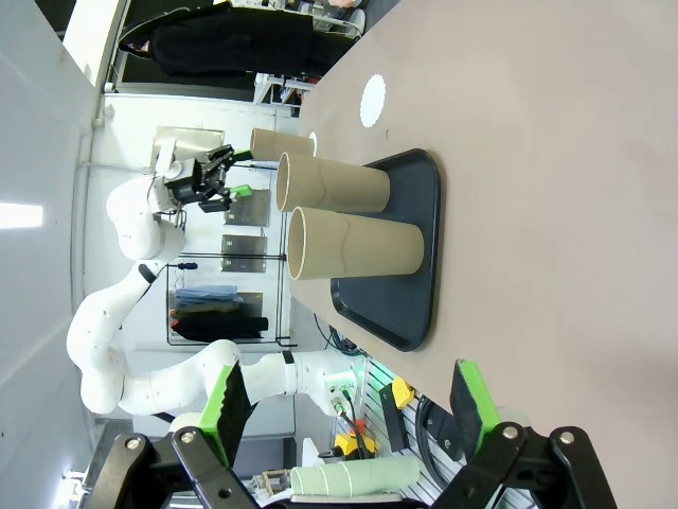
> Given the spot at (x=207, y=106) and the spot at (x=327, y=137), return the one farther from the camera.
The spot at (x=207, y=106)
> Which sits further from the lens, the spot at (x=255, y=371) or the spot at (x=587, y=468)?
The spot at (x=255, y=371)
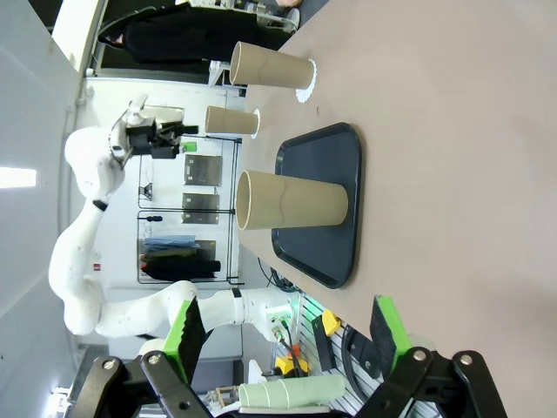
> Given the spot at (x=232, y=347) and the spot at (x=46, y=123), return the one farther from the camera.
The spot at (x=232, y=347)
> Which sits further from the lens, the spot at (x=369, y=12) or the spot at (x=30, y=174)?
The spot at (x=30, y=174)
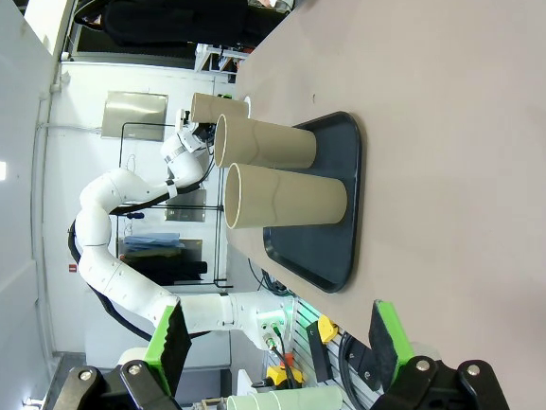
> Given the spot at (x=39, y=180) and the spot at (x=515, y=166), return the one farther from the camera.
The spot at (x=39, y=180)
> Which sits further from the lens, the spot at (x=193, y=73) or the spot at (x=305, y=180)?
The spot at (x=193, y=73)
